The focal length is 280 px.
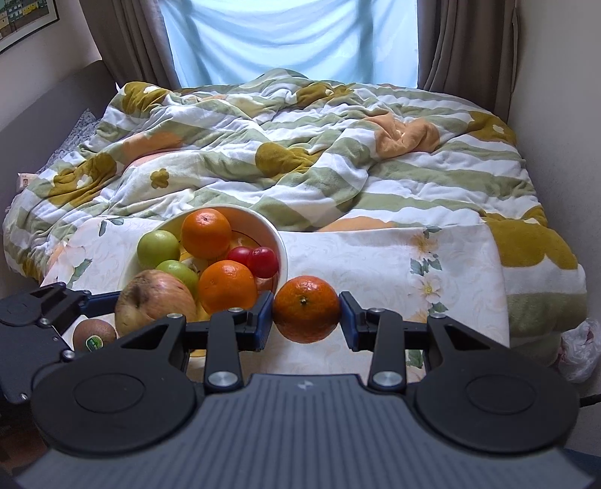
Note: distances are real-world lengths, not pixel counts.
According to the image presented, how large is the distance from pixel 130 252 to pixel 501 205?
2.468ft

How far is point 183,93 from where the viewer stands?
1151mm

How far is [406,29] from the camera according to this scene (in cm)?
100.2

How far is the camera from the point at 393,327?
0.08 m

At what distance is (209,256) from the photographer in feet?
0.95

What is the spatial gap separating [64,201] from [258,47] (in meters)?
1.16

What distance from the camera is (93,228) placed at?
15.41 inches

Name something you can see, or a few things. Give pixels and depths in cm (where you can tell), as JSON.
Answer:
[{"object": "kiwi", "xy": [94, 335], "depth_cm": 22.2}, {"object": "rumpled striped quilt", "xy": [300, 150]}, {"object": "bowl", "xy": [279, 240], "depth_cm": 28.0}]

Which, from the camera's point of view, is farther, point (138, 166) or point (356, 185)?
point (138, 166)

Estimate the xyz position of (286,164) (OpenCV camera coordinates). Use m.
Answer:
(-0.041, -0.163, 0.671)

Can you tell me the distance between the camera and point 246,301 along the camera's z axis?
23.8 centimetres

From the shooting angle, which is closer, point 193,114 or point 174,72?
point 193,114

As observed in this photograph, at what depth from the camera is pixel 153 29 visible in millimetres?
985

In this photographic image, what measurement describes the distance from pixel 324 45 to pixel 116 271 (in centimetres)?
131.9

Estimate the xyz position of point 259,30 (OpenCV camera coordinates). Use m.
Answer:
(-0.223, -1.011, 1.135)

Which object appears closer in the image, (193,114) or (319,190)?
(319,190)

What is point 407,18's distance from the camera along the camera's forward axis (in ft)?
3.14

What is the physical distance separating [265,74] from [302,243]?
3.603ft
